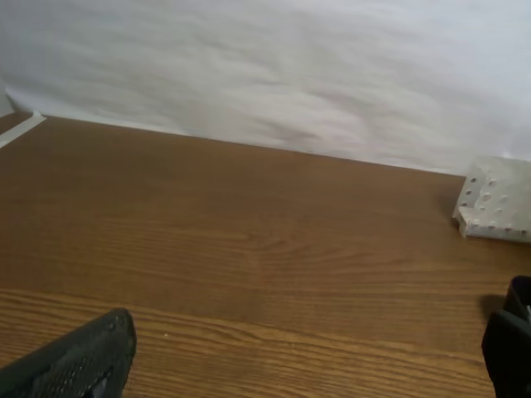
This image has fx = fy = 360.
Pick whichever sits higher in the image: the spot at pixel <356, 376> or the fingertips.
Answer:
the fingertips
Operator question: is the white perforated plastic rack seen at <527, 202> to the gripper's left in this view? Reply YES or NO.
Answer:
NO
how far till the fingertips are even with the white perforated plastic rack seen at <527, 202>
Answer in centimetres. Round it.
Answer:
33 cm
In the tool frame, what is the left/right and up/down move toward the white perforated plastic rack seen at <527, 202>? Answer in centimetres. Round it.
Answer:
26 cm right, then 12 cm down
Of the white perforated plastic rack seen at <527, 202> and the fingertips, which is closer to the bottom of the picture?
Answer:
the fingertips
